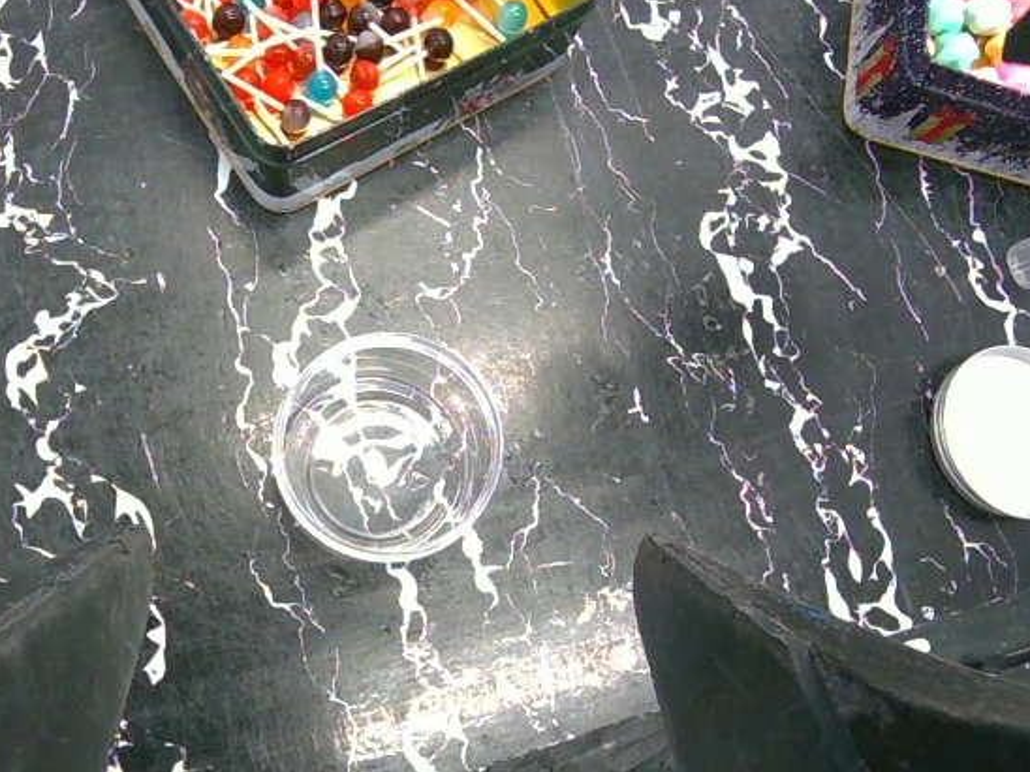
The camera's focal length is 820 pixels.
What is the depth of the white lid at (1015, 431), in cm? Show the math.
True span ~ 8.6 cm
Edges: (1015, 346), (1015, 517)
Span in the image = 517 - 346 = 171 px
Depth = focal length * true span / span in the image = 820 * 8.6 / 171 = 41.2 cm
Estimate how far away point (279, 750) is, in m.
0.326
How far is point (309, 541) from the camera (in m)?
0.340
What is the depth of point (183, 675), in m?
0.325
